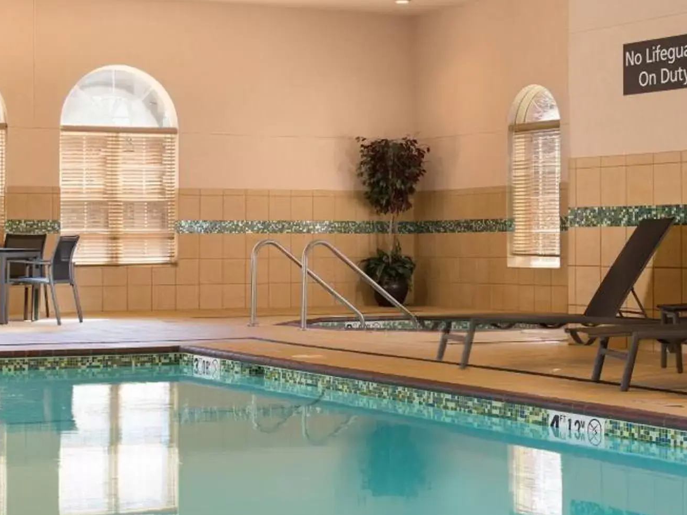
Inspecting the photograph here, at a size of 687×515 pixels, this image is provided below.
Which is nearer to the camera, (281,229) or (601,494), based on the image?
(601,494)

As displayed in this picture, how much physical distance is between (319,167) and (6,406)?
7.41 metres

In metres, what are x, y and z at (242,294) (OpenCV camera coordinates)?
(-1.00, 0.36, 14.54)

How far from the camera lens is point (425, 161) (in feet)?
49.4

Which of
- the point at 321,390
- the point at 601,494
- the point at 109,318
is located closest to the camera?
the point at 601,494

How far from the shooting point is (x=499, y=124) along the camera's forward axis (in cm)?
1392

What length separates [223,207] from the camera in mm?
14359

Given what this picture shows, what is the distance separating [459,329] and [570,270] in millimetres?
2024

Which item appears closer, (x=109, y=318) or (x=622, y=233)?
(x=622, y=233)

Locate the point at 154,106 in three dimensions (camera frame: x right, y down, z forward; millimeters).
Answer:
(-1847, -1471, 14222)

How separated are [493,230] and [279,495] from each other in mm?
8976

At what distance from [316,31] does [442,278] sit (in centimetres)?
279

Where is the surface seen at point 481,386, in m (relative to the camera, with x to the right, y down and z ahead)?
(0.67, 0.62, 7.21)

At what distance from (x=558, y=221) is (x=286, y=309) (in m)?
2.82

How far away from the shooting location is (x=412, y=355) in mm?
8930

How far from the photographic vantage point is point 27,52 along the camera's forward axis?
43.9 feet

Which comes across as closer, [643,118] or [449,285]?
[643,118]

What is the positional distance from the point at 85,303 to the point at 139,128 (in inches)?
69.1

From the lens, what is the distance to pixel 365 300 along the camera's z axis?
14730mm

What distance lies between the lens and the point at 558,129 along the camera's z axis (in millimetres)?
13442

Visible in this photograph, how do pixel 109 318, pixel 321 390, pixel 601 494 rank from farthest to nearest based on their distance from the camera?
1. pixel 109 318
2. pixel 321 390
3. pixel 601 494

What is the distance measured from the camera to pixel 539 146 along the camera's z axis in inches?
537

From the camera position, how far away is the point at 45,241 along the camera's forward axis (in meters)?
13.1
